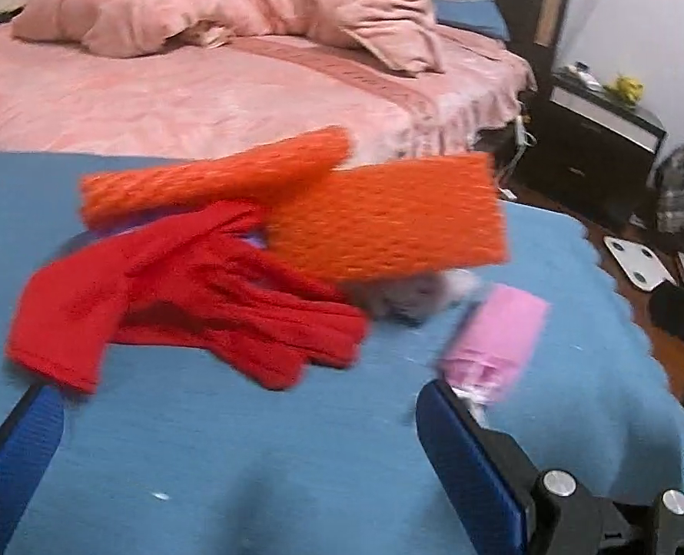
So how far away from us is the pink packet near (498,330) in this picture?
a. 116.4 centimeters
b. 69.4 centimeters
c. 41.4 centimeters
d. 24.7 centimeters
d

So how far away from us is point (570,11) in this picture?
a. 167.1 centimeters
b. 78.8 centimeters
a

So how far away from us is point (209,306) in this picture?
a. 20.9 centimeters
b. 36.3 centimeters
a

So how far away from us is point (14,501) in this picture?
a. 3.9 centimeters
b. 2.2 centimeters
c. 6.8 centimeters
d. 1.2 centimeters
c

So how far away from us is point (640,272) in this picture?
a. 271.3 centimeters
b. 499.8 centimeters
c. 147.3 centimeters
c

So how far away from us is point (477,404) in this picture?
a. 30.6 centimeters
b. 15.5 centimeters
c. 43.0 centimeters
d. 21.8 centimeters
d

